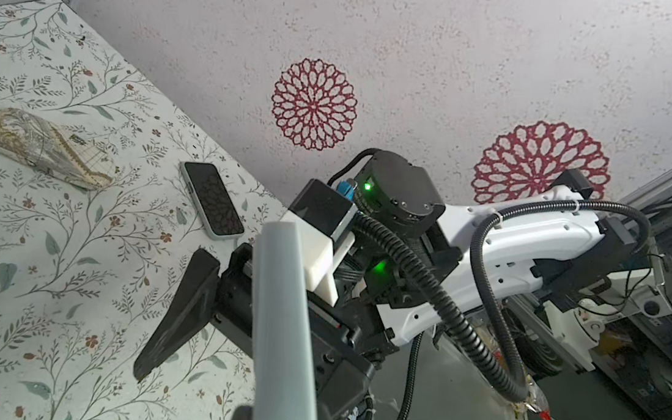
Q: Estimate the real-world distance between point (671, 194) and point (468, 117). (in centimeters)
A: Around 33.3 cm, point to point.
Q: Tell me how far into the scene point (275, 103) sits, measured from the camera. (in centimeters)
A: About 80.4 cm.
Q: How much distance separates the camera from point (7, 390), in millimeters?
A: Somewhere near 354 mm.
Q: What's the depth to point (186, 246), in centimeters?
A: Its depth is about 58.4 cm.
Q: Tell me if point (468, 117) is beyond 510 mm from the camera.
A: yes
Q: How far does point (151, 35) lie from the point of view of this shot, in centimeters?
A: Somewhere near 78.4 cm.
